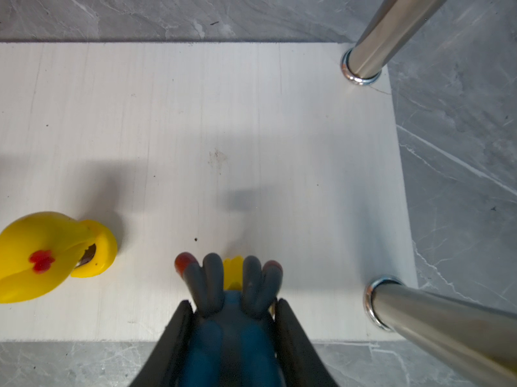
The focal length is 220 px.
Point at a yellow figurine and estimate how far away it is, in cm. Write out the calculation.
Location: (47, 247)
Edges: (33, 213), (60, 283)
Apparent span = sqrt((60 - 33)**2 + (283 - 213)**2) = 75 px
Actual span ~ 3.6 cm
Depth = focal length * actual span / apparent span = 220 * 3.6 / 75 = 10.6 cm
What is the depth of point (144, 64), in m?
0.167
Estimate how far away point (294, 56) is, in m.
0.169
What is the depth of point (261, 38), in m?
0.248
